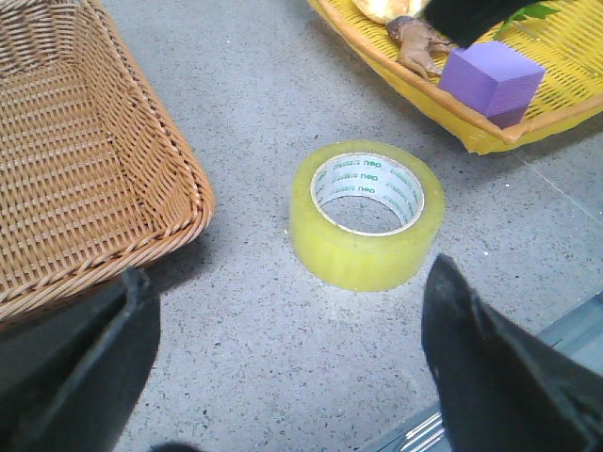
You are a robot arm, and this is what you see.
Does the tape at (352, 259) have a width larger than 0.2 m? Format: JSON
Answer: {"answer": false}
Which one is closer up, the yellow woven basket at (566, 46) or the tape at (352, 259)? Format: JSON
Answer: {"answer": "tape"}
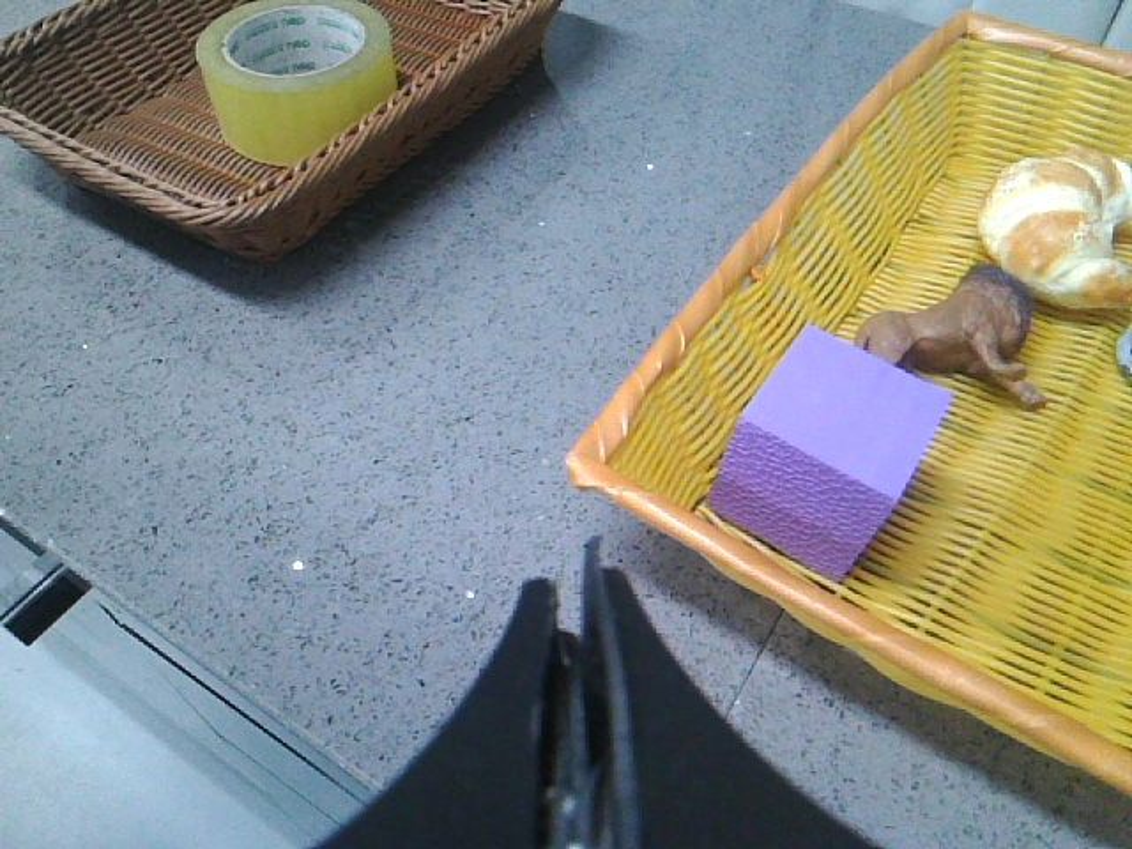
Does the purple block at (826, 446) have a width larger than 0.029 m? Format: JSON
Answer: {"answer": true}
Which one is closer up, the yellow basket at (987, 600) or the roll at (276, 92)? Format: JSON
Answer: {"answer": "yellow basket"}
